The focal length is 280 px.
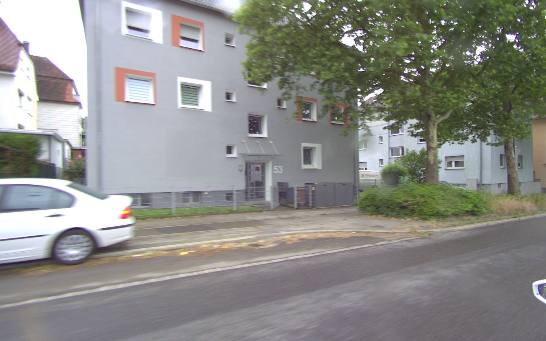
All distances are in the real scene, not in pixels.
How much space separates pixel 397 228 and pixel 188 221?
6554 mm

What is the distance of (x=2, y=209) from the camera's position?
4381 millimetres

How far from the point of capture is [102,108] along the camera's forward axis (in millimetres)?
11857

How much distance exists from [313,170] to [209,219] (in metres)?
9.23

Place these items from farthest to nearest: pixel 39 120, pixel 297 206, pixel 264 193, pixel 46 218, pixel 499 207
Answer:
1. pixel 39 120
2. pixel 264 193
3. pixel 297 206
4. pixel 499 207
5. pixel 46 218

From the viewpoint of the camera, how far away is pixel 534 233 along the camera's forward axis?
24.1 feet

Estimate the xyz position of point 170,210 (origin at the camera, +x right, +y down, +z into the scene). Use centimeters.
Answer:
(-408, 144, 1090)

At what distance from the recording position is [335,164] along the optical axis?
18608 mm

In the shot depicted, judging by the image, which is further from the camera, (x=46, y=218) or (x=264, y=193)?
(x=264, y=193)

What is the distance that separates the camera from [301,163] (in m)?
17.1

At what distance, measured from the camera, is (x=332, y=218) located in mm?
9468

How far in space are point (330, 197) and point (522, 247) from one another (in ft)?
30.8

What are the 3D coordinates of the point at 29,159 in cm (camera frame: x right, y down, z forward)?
(-1106, -55, 1262)

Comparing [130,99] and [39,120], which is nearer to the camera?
[130,99]

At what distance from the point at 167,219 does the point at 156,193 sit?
347 cm

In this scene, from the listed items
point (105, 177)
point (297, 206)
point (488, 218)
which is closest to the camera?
point (488, 218)

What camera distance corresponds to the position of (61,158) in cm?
2141

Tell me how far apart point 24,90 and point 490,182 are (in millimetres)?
42054

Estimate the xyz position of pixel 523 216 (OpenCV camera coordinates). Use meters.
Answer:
(8.97, 1.51, 10.09)

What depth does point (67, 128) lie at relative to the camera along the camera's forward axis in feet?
113

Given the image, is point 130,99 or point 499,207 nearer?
point 499,207

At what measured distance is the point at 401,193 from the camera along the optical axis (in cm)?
956

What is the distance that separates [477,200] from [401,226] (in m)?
4.22
